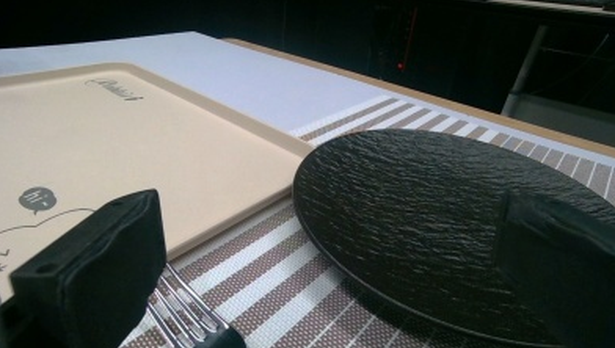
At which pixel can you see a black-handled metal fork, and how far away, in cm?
(193, 326), 15.5 cm

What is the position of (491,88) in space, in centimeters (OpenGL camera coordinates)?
(86.8, 40.3, -163.0)

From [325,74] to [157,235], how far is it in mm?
482

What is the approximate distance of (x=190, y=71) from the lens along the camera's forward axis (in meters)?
0.503

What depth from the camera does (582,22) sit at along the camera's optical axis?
95.0 cm

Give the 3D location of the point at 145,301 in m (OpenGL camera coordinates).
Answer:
(-0.037, -0.030, -0.077)

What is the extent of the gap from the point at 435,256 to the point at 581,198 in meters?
0.127

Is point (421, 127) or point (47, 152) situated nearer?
point (47, 152)

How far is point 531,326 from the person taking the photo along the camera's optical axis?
148 millimetres

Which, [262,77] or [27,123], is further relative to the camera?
[262,77]

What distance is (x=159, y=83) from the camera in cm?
41.7

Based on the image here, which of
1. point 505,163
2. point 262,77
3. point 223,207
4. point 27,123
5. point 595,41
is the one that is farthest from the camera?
point 595,41

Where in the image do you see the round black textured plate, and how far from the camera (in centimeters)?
(421, 226), 21.8 centimeters

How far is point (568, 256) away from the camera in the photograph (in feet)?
0.223

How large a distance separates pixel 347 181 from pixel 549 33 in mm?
1623

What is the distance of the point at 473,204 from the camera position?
0.793 feet

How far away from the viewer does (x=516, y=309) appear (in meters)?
0.161

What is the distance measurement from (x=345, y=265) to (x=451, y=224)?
93 millimetres

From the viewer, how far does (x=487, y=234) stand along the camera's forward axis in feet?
0.707
